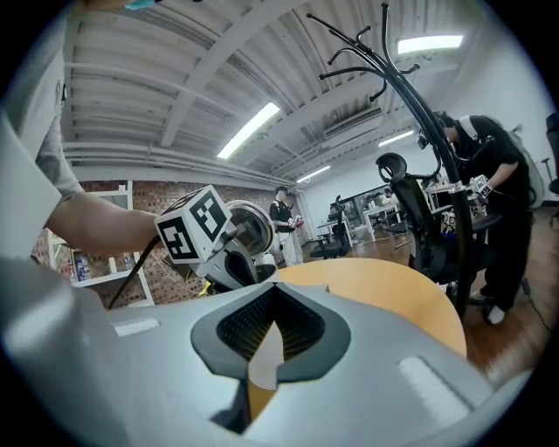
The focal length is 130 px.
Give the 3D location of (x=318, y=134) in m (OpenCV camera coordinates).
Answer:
(0.975, -2.100, 2.900)

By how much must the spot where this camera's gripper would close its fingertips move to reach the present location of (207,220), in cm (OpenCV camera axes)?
(-8.1, -5.2, 4.5)

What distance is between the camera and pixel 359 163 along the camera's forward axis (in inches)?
150.42

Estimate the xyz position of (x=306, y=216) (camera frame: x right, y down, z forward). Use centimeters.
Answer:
(102.0, -12.8, 493.2)

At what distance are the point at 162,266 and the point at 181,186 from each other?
1.41 meters

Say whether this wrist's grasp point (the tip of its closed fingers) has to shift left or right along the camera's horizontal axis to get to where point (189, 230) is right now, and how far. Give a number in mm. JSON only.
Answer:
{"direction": "left", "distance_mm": 89}

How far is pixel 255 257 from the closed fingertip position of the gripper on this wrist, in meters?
0.18

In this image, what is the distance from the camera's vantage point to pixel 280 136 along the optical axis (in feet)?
7.49

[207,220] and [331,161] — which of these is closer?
[207,220]

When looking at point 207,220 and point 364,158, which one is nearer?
point 207,220

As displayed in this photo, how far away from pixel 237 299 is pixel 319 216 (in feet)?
16.26

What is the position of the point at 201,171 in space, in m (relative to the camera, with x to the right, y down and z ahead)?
(-1.610, -0.994, 2.439)

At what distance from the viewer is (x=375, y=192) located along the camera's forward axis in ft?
12.23

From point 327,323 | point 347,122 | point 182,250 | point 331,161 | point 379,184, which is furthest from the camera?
point 331,161

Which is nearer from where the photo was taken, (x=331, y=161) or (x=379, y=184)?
(x=379, y=184)

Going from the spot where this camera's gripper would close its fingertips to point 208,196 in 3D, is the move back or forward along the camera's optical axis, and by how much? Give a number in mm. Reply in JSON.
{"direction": "forward", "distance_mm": 55}

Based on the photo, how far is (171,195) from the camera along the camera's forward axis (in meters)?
1.89

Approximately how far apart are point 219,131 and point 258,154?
0.91m

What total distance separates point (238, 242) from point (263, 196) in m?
3.81

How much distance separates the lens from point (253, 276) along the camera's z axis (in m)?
0.23

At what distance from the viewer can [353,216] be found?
4.35 metres

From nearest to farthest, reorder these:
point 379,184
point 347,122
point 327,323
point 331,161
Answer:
point 327,323
point 347,122
point 379,184
point 331,161

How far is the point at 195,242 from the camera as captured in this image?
12.9 centimetres

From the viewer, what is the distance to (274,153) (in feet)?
10.72

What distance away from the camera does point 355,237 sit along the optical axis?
3777mm

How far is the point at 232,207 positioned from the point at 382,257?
266.0 cm

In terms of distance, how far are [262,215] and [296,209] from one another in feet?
15.30
